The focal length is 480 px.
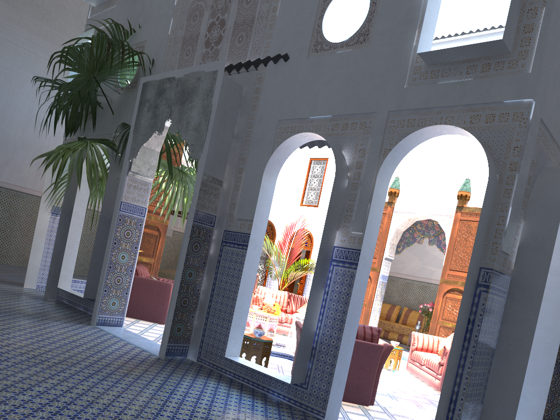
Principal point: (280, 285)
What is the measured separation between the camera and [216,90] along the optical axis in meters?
3.73

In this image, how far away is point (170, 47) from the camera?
4.79 meters

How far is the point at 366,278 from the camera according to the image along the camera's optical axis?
2942mm

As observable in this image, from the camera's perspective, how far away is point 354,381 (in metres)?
3.94

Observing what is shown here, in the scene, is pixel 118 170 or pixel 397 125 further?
pixel 118 170

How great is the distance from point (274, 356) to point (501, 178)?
3.61m

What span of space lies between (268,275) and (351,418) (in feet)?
19.9

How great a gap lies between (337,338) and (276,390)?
2.05 ft

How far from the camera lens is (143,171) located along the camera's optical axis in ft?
15.1

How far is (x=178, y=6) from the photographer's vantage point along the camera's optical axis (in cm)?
479

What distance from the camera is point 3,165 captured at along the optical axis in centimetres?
823

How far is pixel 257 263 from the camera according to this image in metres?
3.59

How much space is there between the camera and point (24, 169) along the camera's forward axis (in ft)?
27.8

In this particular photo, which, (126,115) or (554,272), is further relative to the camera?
(126,115)

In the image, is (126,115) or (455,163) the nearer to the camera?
(126,115)

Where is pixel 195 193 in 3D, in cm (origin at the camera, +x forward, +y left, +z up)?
(375, 66, 72)

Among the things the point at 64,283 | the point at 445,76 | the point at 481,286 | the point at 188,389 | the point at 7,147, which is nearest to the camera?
the point at 481,286

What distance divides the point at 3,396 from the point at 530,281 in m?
2.78

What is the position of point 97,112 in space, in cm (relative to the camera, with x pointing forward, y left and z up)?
(567, 216, 205)

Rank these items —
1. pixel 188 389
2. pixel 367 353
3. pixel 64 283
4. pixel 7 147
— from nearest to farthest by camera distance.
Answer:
pixel 188 389
pixel 367 353
pixel 64 283
pixel 7 147

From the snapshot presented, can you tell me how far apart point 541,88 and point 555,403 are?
2.45m

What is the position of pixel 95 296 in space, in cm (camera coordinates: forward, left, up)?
(513, 198, -12)

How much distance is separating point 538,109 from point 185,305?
278 cm
